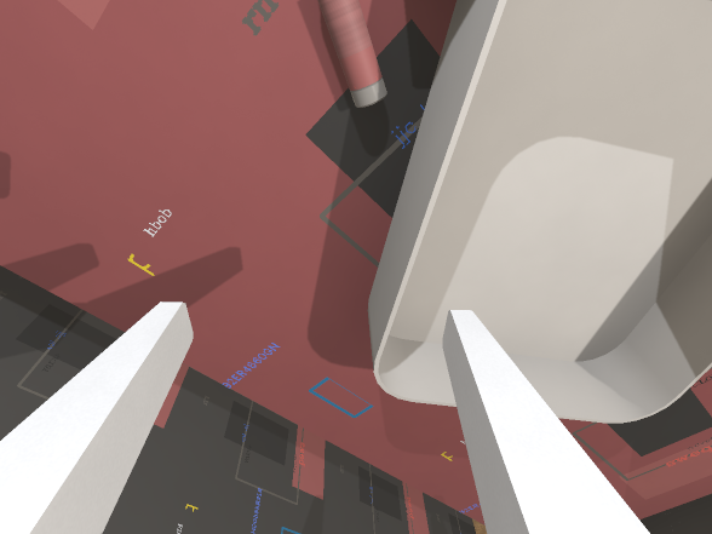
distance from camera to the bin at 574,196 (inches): 10.2
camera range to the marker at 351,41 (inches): 7.6
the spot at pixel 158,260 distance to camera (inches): 10.9
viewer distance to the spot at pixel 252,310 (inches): 12.0
